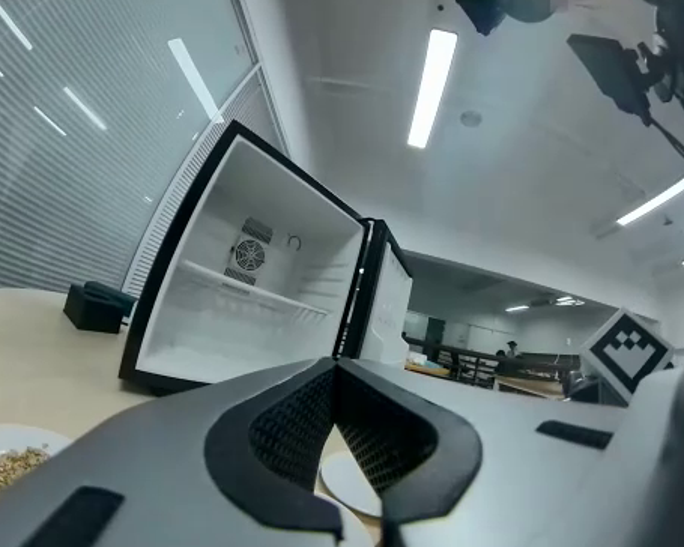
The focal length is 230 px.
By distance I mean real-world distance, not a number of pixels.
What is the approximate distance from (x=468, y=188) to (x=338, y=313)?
2933 mm

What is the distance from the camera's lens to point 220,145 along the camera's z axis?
32.0 cm

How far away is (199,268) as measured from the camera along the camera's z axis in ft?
1.146

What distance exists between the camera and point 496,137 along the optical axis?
193.1cm

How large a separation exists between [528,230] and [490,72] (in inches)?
96.95

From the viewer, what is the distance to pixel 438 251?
2961mm

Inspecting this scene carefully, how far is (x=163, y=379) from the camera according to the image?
0.911 ft

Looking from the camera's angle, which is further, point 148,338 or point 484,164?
point 484,164

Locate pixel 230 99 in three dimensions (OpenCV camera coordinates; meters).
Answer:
(-0.670, -1.037, 1.048)

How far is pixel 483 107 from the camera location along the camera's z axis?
5.609 ft

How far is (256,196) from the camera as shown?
0.518m

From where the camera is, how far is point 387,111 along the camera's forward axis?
2101 mm

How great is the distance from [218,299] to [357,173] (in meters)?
3.017

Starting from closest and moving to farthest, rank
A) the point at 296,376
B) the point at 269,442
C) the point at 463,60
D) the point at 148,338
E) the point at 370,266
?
the point at 269,442, the point at 296,376, the point at 148,338, the point at 370,266, the point at 463,60

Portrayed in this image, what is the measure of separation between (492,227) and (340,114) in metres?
2.644

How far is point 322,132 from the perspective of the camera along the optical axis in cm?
256.5

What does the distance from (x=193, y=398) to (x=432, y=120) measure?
7.856ft

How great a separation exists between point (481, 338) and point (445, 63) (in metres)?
5.081

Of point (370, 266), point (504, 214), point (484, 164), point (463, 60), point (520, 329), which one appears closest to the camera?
point (370, 266)

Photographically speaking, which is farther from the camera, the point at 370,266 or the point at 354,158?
the point at 354,158

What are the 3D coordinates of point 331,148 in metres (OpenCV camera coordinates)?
(-0.133, -1.689, 2.775)

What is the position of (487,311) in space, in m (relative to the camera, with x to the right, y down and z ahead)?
(3.268, 0.913, 4.671)

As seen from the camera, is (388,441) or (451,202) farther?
(451,202)
